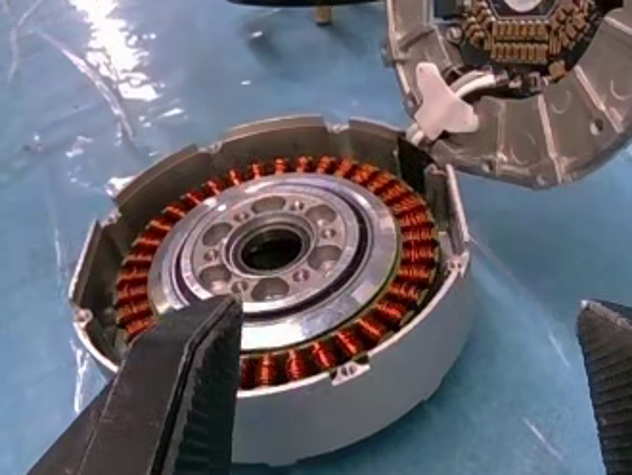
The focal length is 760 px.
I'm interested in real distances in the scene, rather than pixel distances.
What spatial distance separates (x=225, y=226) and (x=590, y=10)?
0.099 meters

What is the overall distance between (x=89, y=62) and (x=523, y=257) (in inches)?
8.89

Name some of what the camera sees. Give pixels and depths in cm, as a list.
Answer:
- housing (272, 284): 17.6 cm

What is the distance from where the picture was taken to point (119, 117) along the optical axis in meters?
0.303

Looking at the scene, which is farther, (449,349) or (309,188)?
(309,188)

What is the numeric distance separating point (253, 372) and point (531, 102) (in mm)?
84

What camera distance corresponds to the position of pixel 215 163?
0.218 m

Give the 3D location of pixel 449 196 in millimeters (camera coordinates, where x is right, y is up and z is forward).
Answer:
(33, 10, 186)

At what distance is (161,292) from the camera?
180 mm

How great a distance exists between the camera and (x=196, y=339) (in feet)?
0.281

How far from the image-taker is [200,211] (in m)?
0.202

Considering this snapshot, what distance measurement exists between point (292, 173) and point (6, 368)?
0.316 feet

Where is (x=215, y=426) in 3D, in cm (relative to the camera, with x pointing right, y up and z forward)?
(-1.1, -2.1, 8.6)

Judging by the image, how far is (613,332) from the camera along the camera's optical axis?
95 millimetres

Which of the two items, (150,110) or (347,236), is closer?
(347,236)

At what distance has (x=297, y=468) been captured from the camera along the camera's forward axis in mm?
172

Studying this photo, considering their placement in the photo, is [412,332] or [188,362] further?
[412,332]

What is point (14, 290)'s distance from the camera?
0.772 ft
